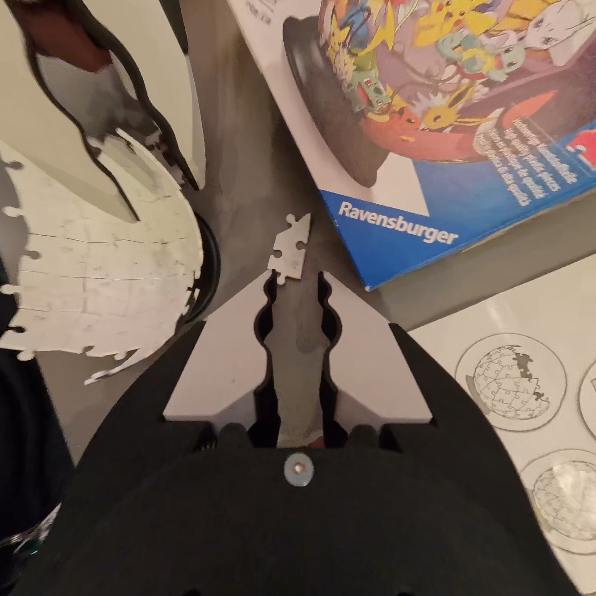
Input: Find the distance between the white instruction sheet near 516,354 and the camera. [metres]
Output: 0.132
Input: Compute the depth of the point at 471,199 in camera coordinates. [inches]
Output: 3.6
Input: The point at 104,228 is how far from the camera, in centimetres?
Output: 16.1
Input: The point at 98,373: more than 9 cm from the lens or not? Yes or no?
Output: Yes.
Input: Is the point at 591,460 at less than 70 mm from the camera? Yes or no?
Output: No.
